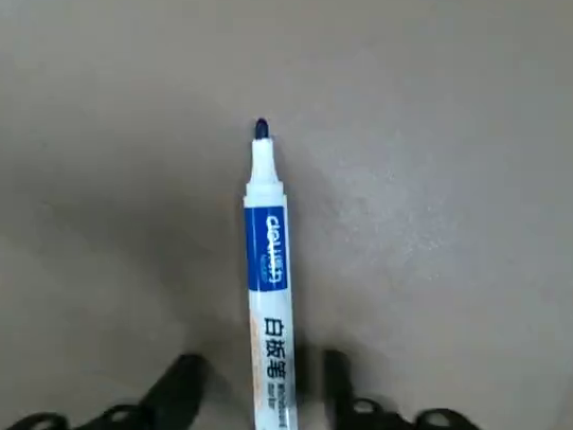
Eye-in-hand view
Can you tell how far point (395, 16) is from the camera?
146 mm

Can you tell how far point (245, 233) is from the camera?
147 mm

Can you tell how far point (206, 181) is from the camera?
146 mm

